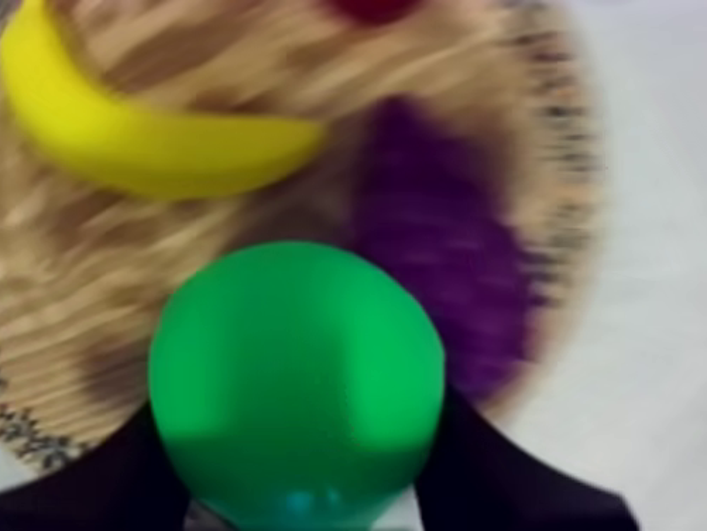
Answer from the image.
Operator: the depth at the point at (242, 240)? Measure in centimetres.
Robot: 20.6 centimetres
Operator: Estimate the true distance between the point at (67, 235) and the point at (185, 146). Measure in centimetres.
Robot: 6.8 centimetres
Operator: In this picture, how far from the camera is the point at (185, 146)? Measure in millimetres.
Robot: 170 millimetres
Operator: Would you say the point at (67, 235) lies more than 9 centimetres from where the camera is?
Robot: yes
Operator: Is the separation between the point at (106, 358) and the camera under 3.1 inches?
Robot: no
